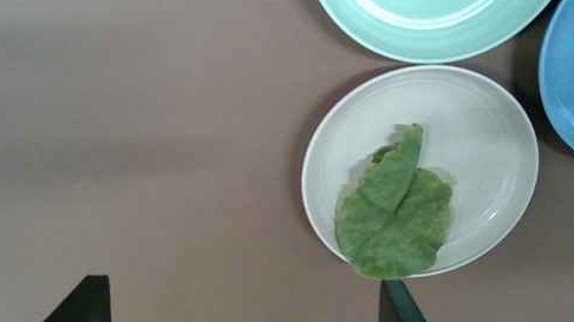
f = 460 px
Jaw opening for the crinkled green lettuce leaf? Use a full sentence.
Edge to edge, the crinkled green lettuce leaf spans 10.8 cm.
